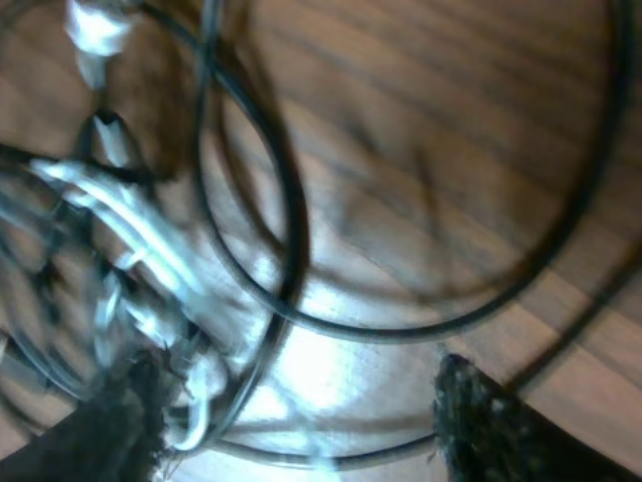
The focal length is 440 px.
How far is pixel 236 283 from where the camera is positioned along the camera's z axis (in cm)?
16.0

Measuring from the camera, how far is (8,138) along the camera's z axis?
17.1cm

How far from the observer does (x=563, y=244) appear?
0.131m

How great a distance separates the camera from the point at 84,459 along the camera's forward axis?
5.9 centimetres

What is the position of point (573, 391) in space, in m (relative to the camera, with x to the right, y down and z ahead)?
(0.078, 0.047, 0.141)

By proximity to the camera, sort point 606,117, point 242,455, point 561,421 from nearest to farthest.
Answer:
point 606,117 < point 561,421 < point 242,455

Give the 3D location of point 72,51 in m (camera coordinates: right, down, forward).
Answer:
(-0.093, -0.071, 0.155)

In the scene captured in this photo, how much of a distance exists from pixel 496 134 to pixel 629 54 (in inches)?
1.41

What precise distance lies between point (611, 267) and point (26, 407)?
0.255 metres

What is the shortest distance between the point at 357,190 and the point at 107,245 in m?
0.099

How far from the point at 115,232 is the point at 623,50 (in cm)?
16.9

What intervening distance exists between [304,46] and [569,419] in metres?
0.145

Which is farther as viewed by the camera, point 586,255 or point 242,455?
point 242,455

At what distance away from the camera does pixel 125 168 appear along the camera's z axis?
0.526ft

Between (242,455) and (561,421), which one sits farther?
(242,455)

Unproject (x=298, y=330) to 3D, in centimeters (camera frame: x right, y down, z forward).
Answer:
(-0.8, 3.2, 15.9)

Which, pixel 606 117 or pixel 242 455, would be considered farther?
pixel 242 455

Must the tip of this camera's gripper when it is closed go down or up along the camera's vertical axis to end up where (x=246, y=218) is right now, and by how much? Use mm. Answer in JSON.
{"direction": "up", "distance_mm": 42}

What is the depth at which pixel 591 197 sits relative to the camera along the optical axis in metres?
0.127

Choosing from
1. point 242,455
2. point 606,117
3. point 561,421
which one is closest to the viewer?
point 606,117

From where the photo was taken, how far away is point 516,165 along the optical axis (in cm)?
12.9

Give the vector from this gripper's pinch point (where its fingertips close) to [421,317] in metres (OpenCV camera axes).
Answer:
(0.040, -0.009, 0.052)

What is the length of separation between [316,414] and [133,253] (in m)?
0.093

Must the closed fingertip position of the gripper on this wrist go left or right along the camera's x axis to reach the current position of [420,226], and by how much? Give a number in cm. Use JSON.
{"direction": "right", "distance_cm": 3.8}

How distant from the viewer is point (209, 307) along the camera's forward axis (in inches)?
6.51

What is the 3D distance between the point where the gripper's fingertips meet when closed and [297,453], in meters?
0.092

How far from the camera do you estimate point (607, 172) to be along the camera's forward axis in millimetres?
124
